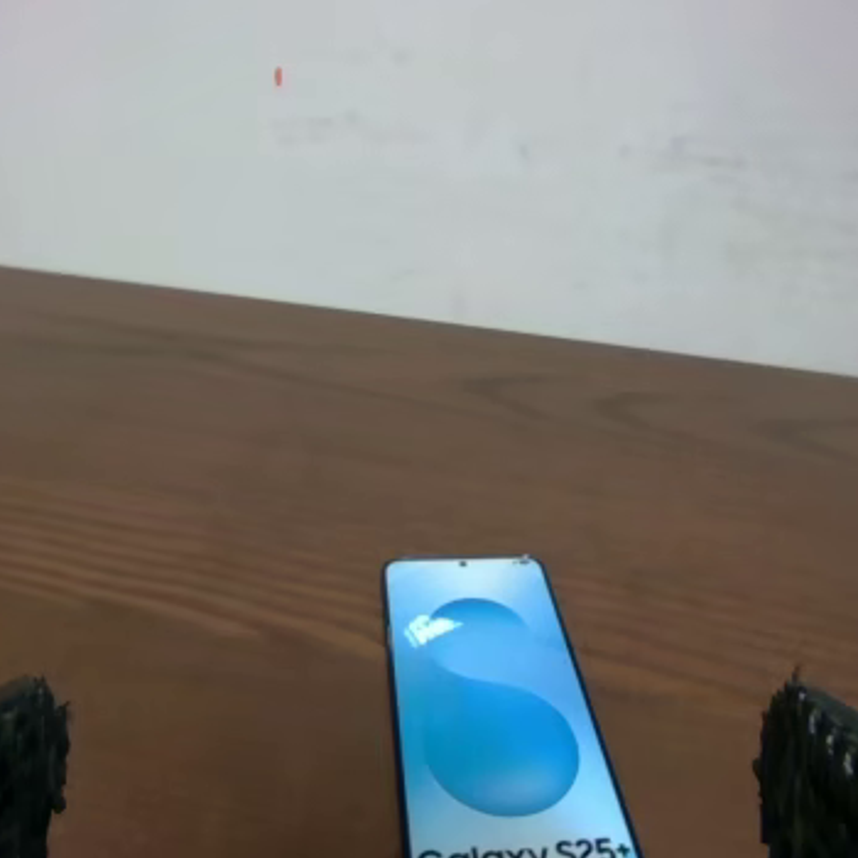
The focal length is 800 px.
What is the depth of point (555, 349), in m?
0.594
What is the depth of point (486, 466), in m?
0.452
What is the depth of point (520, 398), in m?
0.525
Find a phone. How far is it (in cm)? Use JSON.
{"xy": [508, 793], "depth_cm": 26.6}
